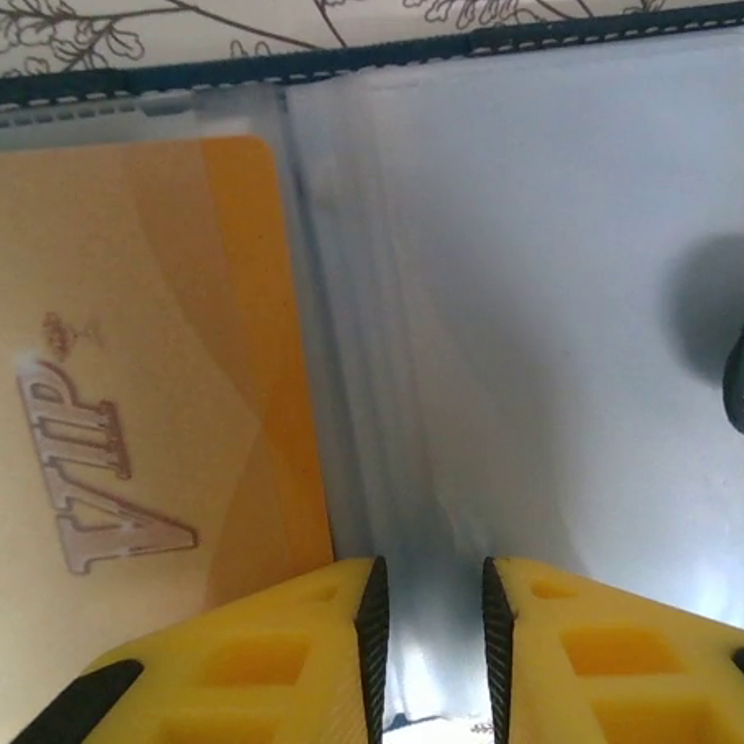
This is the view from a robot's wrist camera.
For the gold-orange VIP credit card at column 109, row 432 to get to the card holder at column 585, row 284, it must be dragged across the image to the right.
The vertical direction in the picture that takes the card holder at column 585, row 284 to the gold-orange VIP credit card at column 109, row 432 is down.
